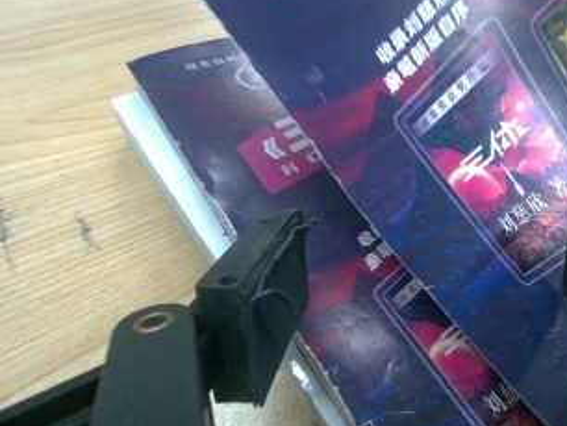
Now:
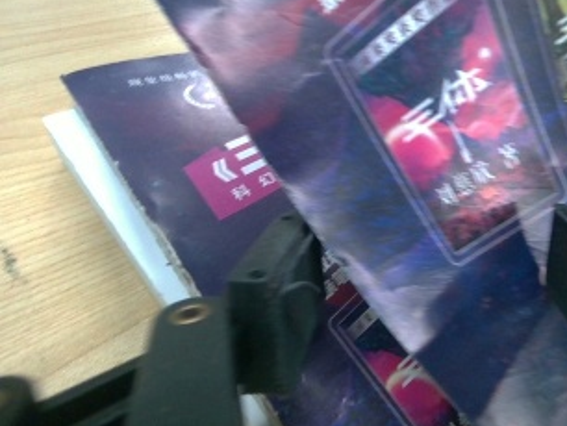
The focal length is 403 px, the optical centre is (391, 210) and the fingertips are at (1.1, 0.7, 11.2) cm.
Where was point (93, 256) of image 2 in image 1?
[156, 227]
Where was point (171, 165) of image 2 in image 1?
[226, 144]
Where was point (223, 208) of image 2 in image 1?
[273, 183]
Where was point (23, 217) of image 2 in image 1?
[95, 191]
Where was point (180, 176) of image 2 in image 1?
[234, 154]
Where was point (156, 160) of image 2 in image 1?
[212, 139]
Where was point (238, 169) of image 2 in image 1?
[286, 147]
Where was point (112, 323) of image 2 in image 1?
[173, 288]
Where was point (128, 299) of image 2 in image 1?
[188, 266]
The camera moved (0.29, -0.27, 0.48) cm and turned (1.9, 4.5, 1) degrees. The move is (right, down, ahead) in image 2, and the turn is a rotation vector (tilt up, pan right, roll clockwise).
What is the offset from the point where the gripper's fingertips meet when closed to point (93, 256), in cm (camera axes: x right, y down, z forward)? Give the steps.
Same point in image 1: (156, 227)
Lens distortion: small, but there's too little parallax to triangulate reliably
Depth ≈ 13.1 cm
Right of the camera = (x - centre x) × depth / focal length = (93 - 391) × 13.1 / 403 = -9.7 cm
Down from the camera = (y - centre y) × depth / focal length = (256 - 210) × 13.1 / 403 = 1.5 cm
Offset = (right, down, depth) - fingertips = (-9.7, 1.5, 13.1) - (1.1, 0.7, 11.2) = (-10.8, 0.8, 1.9) cm
Between the fingers? no
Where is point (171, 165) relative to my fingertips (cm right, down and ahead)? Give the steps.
Same point in image 1: (226, 144)
Lens distortion: small
With the camera's turn undone = (226, 144) rotated by (-1.9, -4.5, -1) degrees = (188, 159)
Parallax in x = 188 - 171 = 17 px
Pixels from centre = 188 - 391 = -203 px
Depth = (focal length × move right - pixels from centre × move ahead) / parallax = (403 × 0.29 - (-203) × 0.48) / 17 = (116.87 - (-97.44)) / 17 = 214.31 / 17 = 12.6 cm
Right of the camera = (x - centre x) × depth / focal length = (171 - 391) × 12.6 / 403 = -6.9 cm
Down from the camera = (y - centre y) × depth / focal length = (165 - 210) × 12.6 / 403 = -1.4 cm
Offset = (right, down, depth) - fingertips = (-6.9, -1.4, 12.6) - (1.1, 0.7, 11.2) = (-8.0, -2.1, 1.4) cm
Between the fingers? no
